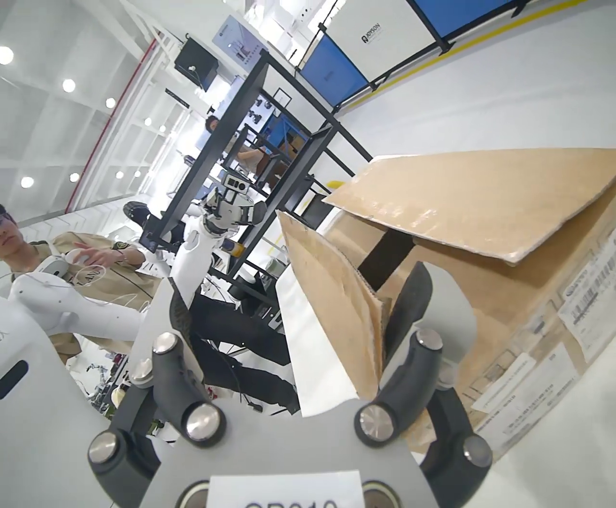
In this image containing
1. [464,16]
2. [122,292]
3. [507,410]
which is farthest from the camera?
[464,16]

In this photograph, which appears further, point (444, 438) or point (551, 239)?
point (551, 239)

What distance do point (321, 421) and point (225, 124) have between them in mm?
1003

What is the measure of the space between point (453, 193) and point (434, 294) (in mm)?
160

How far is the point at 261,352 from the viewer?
3.820 ft

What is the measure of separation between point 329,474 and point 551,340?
0.186m

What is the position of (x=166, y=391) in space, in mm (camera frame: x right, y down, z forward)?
(-38, 38, 64)

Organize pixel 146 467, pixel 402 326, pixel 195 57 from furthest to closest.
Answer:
pixel 195 57 → pixel 402 326 → pixel 146 467

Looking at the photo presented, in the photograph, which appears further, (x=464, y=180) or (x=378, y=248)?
(x=378, y=248)

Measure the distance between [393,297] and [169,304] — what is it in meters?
0.182

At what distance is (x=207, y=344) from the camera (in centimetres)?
97.6

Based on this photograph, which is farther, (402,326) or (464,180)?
(464,180)

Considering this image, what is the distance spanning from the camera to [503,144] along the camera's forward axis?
1.138 meters

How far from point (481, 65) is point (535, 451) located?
7.947 feet

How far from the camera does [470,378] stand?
5.42 inches

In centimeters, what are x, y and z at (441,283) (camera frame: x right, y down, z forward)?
(4.9, 1.1, 8.2)

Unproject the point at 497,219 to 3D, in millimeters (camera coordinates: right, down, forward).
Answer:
(128, -23, 147)

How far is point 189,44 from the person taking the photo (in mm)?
2847

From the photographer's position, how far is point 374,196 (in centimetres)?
28.1

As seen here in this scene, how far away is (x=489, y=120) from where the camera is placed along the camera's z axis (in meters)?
1.290

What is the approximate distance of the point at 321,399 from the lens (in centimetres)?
41.5

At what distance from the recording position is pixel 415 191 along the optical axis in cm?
23.5

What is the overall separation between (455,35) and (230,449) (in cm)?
319.8
